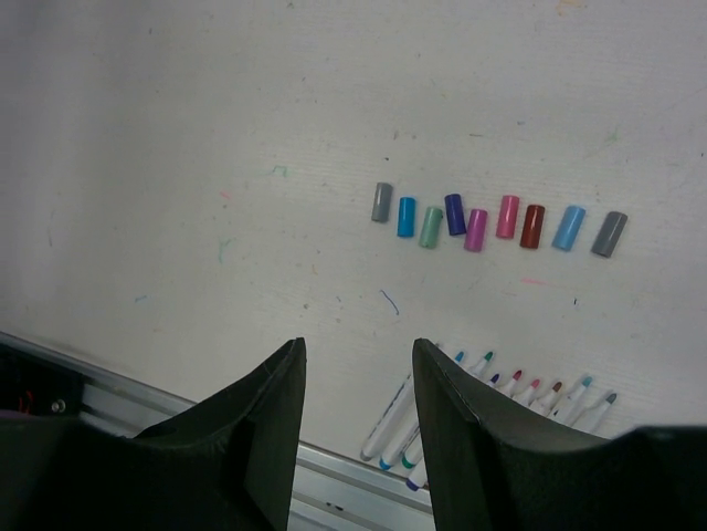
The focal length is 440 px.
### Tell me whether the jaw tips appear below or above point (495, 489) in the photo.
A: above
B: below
A: above

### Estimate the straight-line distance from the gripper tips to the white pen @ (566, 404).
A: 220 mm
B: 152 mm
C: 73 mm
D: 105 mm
A: 220 mm

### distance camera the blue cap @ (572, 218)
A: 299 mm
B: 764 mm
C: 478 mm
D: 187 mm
A: 299 mm

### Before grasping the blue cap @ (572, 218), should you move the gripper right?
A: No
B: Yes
B: Yes

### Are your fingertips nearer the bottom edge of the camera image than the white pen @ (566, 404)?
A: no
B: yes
A: no

